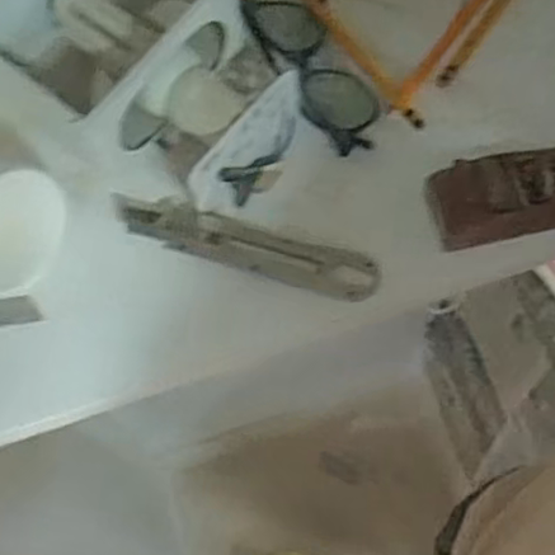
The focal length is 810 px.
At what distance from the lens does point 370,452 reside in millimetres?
2049

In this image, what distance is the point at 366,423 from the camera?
207.3cm

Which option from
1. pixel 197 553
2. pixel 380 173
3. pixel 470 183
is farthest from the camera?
pixel 197 553

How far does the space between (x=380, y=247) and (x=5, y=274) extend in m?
0.233

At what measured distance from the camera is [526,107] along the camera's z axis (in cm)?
53.4

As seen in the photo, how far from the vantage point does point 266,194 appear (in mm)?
521

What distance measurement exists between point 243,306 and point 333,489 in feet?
5.330

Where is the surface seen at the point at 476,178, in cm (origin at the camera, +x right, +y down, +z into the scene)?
(11.7, -5.8, 47.8)

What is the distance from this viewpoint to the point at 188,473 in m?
2.011

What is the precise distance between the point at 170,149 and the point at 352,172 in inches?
4.70

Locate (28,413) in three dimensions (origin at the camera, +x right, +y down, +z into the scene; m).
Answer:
(-0.147, 0.080, 0.481)

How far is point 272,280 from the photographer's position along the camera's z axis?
0.494m

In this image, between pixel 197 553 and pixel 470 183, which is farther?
pixel 197 553

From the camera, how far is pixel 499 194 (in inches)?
18.74

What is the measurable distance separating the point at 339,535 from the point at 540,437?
80.2 centimetres

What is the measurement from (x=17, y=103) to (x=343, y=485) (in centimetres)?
164.3

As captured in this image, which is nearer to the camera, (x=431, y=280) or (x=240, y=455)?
(x=431, y=280)

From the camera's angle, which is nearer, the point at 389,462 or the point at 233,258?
the point at 233,258

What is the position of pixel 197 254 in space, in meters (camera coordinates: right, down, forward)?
(-0.049, -0.014, 0.498)

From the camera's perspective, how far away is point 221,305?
49.4 centimetres

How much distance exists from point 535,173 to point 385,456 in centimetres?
164.7

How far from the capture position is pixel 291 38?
54.5 cm

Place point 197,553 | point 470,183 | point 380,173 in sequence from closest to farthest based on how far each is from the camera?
point 470,183, point 380,173, point 197,553
